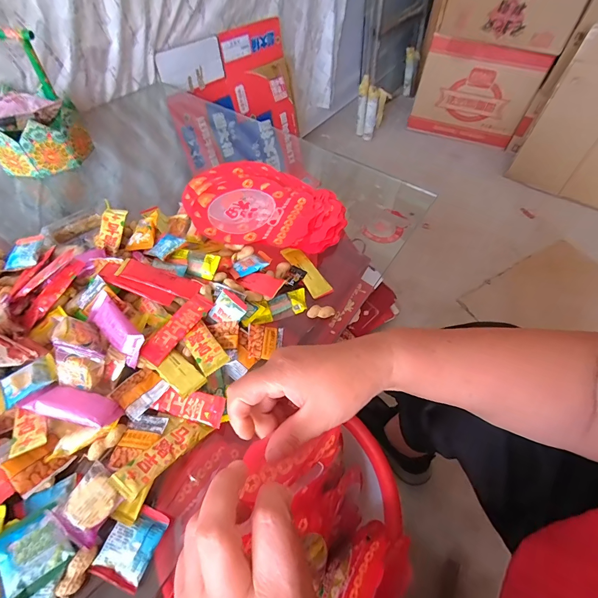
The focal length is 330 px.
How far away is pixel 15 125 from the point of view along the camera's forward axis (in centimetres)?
53.5

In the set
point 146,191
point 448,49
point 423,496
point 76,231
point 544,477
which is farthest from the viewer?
point 448,49

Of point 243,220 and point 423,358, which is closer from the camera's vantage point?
point 423,358

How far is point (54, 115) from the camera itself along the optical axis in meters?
0.570

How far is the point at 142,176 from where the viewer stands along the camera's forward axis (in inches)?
37.24

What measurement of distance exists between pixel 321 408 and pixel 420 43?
6.819 feet

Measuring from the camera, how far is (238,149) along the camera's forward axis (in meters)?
1.177

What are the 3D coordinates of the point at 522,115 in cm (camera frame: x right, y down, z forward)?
(90.2, -74.3, 132.7)

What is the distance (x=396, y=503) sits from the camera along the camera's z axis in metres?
0.514

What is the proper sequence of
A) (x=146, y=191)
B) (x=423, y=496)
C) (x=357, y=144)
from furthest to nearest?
(x=357, y=144)
(x=146, y=191)
(x=423, y=496)

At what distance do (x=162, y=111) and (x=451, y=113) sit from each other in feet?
4.148

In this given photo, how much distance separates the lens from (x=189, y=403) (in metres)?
0.371

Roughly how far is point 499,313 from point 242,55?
3.668ft

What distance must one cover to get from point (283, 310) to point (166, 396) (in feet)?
0.607

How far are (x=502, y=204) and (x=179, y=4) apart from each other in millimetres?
1247

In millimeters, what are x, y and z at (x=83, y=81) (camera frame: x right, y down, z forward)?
(-471, -476, 719)

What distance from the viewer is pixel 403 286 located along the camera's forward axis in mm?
1083

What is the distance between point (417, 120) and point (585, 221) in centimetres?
84.5

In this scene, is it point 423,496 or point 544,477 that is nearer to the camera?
point 544,477

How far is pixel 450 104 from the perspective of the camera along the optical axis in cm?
146.9

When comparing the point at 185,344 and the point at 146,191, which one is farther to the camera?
the point at 146,191

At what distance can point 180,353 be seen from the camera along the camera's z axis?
402 millimetres

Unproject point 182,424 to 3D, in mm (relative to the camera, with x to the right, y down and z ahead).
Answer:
(-129, 138, 362)
